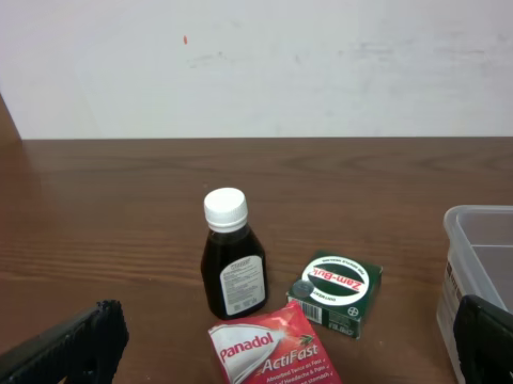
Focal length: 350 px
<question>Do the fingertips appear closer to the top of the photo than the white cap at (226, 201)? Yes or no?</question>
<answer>No.</answer>
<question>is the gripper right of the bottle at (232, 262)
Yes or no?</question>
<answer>yes</answer>
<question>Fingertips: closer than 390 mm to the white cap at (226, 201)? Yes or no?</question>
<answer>yes</answer>
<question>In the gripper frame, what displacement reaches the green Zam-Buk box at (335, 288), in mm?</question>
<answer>It's 43 mm right, 123 mm down and 149 mm forward.</answer>
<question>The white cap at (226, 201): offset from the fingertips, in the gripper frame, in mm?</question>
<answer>In the end effector's own frame, reaching the white cap at (226, 201) takes a move of 40 mm left, 42 mm down and 149 mm forward.</answer>
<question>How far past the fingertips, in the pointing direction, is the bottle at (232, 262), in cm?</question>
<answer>About 13.7 cm, forward only.</answer>
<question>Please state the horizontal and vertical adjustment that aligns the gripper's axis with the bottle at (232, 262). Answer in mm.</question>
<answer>To line the gripper up with the bottle at (232, 262) in its own frame, it should move 37 mm left and 88 mm down.</answer>
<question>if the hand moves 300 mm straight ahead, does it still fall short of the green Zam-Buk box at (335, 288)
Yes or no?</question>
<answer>no</answer>
